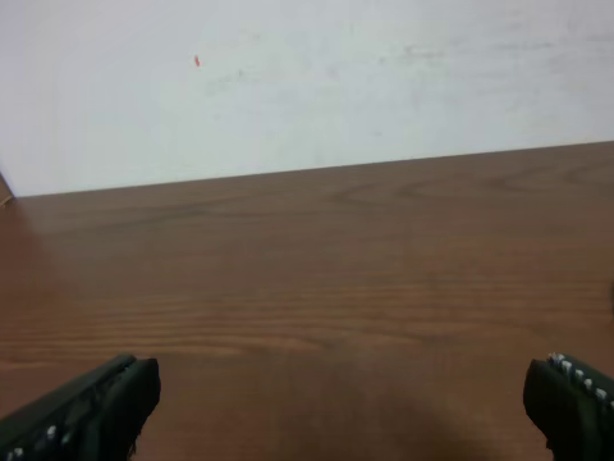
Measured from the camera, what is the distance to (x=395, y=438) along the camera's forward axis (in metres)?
0.250

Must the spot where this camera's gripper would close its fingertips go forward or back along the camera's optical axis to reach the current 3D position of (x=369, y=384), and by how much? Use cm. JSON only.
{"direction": "forward", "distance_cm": 19.2}

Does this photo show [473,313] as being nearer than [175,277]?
Yes

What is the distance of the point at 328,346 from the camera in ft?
1.060

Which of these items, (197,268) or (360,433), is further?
(197,268)

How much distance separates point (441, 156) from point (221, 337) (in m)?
0.410

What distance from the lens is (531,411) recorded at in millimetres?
91

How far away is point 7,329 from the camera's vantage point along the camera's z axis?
1.333 feet

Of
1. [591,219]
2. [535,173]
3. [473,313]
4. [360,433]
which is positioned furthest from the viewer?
[535,173]

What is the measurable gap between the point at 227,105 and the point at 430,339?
0.427 metres

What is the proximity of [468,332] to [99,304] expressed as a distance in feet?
1.120

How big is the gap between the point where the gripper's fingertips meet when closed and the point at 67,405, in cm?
5.3

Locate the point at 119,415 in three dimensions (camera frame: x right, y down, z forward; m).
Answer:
(-0.037, 0.036, 0.085)

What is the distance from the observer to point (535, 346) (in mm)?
287

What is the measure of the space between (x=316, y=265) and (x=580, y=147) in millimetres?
431

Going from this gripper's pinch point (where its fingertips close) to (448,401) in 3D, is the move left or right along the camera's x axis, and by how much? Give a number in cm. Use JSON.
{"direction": "right", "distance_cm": 8.5}

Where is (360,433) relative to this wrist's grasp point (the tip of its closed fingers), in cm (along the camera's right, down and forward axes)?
(2.6, 9.3, 16.3)

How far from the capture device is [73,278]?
0.464m

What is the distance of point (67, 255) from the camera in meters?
0.511

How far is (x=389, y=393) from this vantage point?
27.8cm

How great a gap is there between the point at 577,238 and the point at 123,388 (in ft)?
1.395

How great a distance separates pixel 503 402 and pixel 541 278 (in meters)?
0.138

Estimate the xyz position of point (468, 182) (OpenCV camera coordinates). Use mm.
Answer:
(207, -61, 515)

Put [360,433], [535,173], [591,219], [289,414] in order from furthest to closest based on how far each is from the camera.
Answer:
1. [535,173]
2. [591,219]
3. [289,414]
4. [360,433]

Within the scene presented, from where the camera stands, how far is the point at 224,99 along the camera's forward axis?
580 mm

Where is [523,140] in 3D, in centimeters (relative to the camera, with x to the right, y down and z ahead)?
(31.2, -13.0, 57.0)
